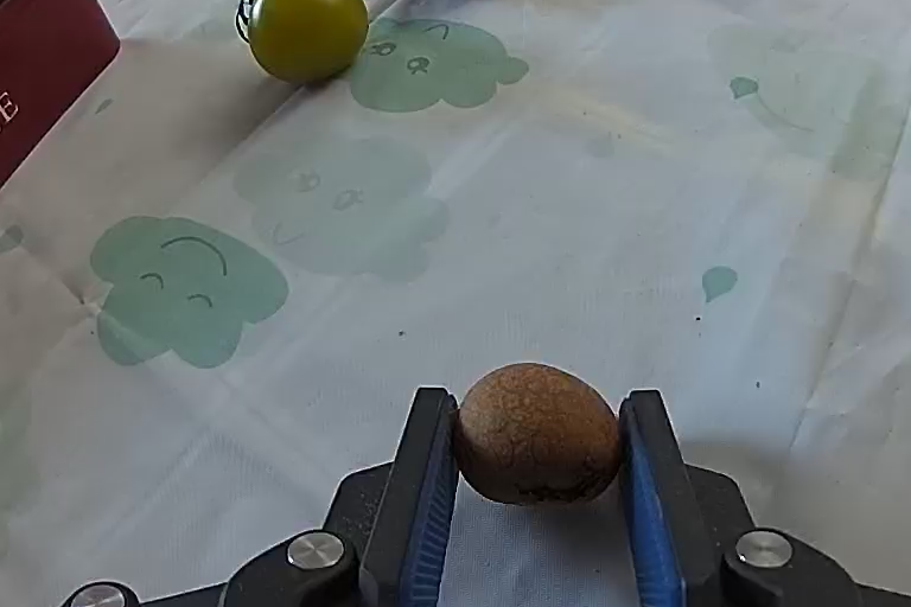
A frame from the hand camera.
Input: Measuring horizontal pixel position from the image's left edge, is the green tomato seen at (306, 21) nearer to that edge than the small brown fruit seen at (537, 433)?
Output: yes
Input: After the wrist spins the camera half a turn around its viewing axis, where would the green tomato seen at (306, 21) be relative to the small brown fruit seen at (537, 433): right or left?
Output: right
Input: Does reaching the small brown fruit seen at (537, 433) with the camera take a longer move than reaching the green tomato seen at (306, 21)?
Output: no
